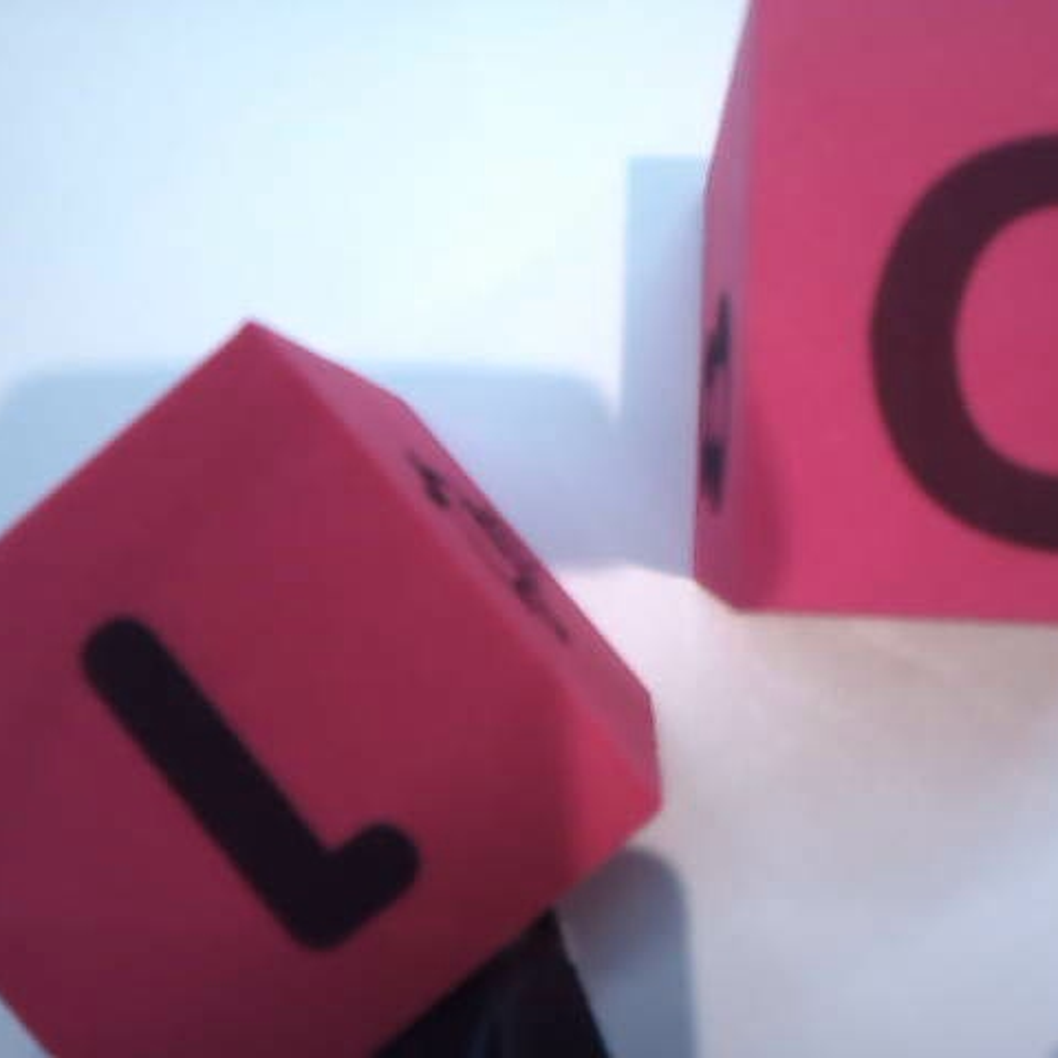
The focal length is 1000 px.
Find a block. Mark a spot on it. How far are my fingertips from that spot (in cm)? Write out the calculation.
Where the fingertips would meet: pixel (511, 932), depth ≈ 9.5 cm
Block: pixel (261, 737), depth ≈ 7.7 cm
Ahead = object depth - fingertip depth = 7.7 - 9.5 = -1.8 cm
Right of the fingertips ≈ -1.8 cm
Down from the fingertips ≈ -2.2 cm
Straight-line distance = √(ahead² + right² + down²) = √((-1.8)² + (-1.8)² + (-2.2)²) = 3.4 cm
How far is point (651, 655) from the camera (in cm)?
12.8
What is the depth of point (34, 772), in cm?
7.8
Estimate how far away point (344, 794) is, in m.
0.077
